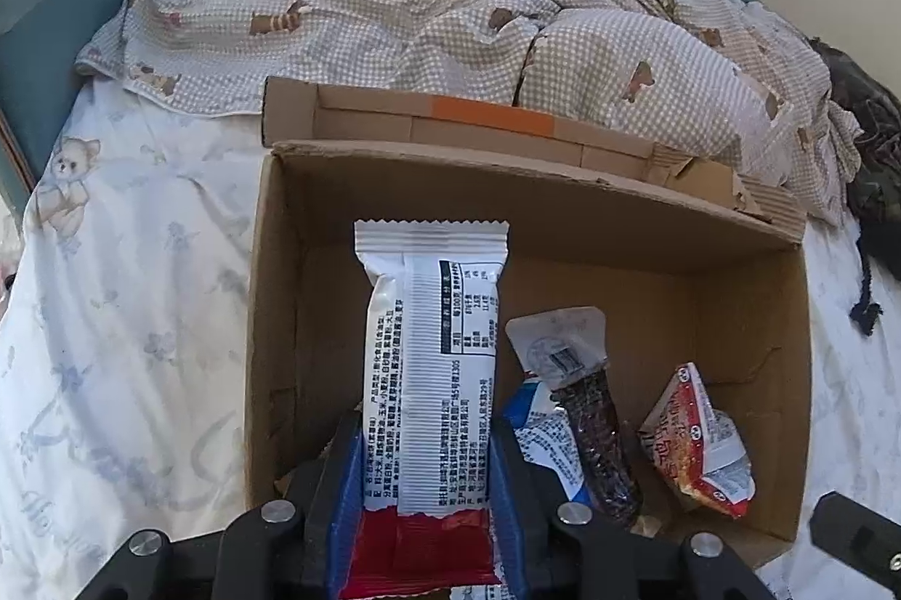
What's the minimum gripper opening that fits around the long white snack bar wrapper at column 430, row 335 in cm? No need to be exact.
3 centimeters
Which is further into the scene, the long white snack bar wrapper at column 430, row 335 or the cardboard box at column 434, row 126?
the cardboard box
